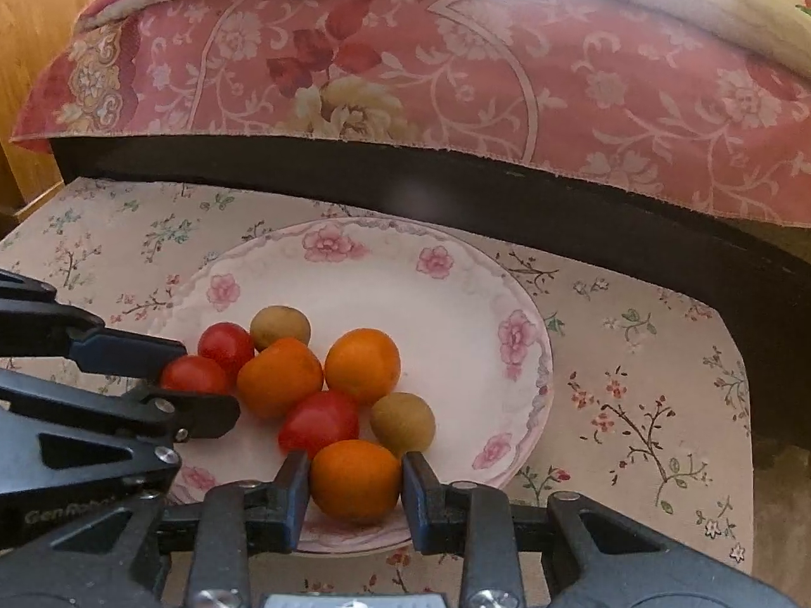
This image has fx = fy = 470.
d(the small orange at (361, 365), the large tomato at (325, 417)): 3 cm.
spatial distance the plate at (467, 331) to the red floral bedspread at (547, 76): 15 cm.
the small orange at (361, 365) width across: 3 cm.
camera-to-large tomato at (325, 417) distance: 18 cm.
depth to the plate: 23 cm.
